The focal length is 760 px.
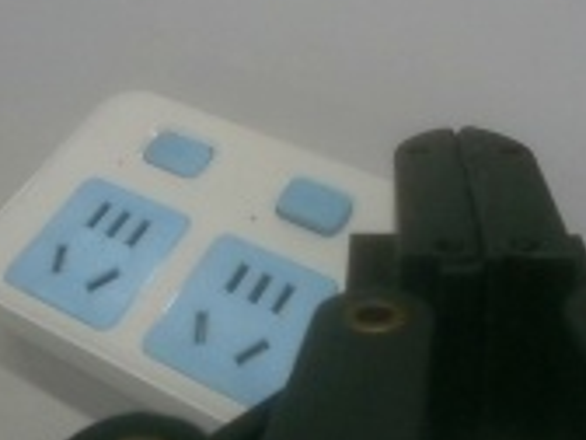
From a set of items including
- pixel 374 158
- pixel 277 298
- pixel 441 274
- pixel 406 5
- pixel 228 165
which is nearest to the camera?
pixel 441 274

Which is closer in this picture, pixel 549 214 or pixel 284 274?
pixel 549 214

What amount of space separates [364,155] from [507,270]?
15.8 centimetres

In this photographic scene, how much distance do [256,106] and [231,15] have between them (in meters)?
0.046

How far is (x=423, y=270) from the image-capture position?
3.24 inches

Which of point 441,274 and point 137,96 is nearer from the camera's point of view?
point 441,274

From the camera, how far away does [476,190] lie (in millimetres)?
93

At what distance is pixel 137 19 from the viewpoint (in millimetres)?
284

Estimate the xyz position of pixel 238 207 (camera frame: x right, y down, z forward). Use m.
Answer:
(-0.013, -0.003, 0.195)

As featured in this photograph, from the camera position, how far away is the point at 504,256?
0.263ft

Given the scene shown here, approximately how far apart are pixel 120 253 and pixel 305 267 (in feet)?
0.151

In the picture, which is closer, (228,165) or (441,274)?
(441,274)

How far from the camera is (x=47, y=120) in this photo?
0.262 meters

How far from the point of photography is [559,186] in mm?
221

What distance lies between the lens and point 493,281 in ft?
0.264

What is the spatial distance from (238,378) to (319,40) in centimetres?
13.9

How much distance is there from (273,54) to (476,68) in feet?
0.232

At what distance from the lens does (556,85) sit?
0.794ft

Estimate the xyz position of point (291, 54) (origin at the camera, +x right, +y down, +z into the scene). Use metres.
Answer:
(0.000, -0.058, 0.264)

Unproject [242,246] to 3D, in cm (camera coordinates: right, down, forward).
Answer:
(-1.2, 0.6, 18.8)

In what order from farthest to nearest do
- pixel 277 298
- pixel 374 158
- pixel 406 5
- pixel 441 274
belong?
pixel 406 5
pixel 374 158
pixel 277 298
pixel 441 274

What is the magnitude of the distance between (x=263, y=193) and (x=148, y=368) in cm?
5.0

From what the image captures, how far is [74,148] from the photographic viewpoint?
21.4 centimetres
